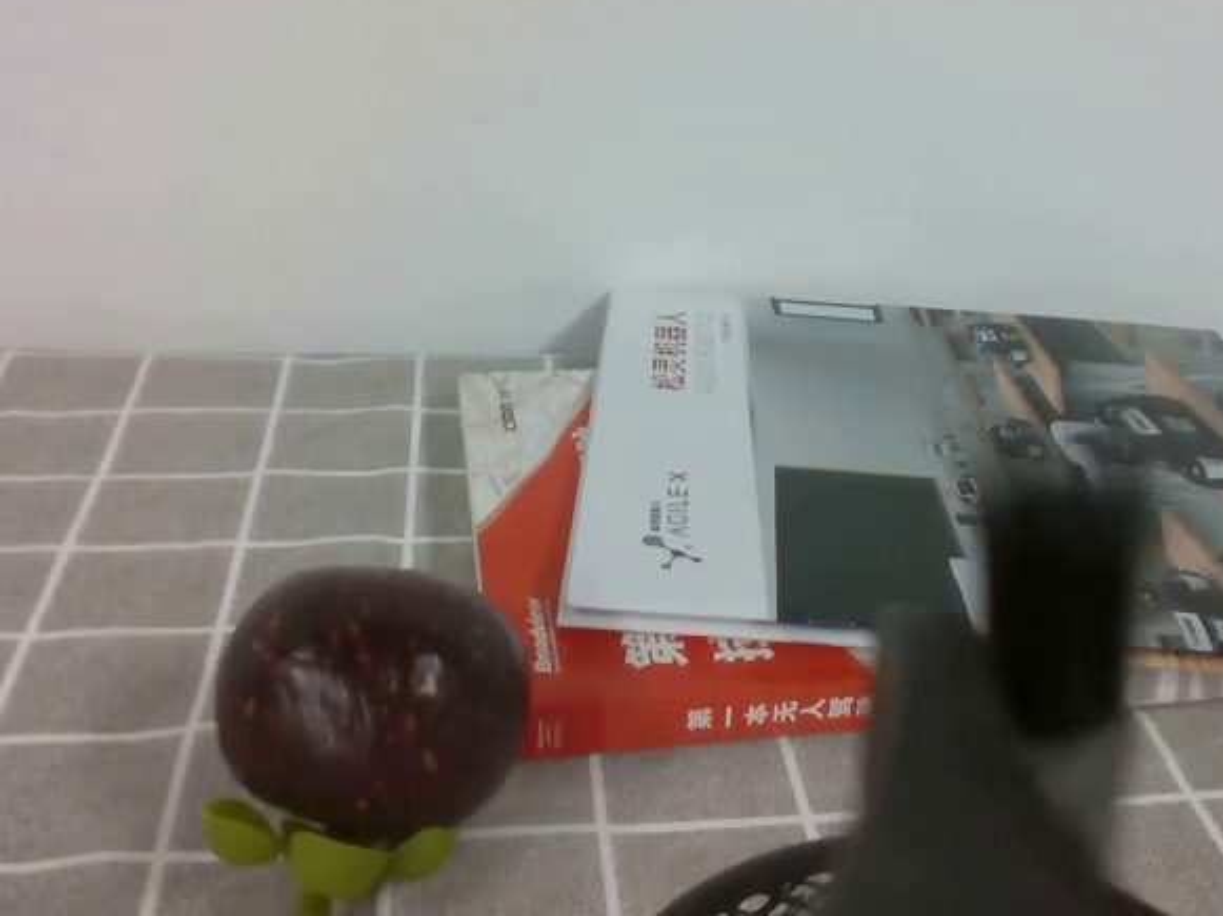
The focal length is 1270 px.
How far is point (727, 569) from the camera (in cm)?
35.7
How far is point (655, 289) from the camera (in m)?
0.485
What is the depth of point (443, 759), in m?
0.259
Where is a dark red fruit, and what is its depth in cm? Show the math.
Location: (369, 706)
Edges: (217, 732), (515, 754)
Size in pixels = √((515 − 217)² + (754 − 732)²) = 299 px
Real size ≈ 6.1 cm
Depth = focal length × real size ÷ size in pixels = 1270 × 6.1 ÷ 299 = 25.9 cm
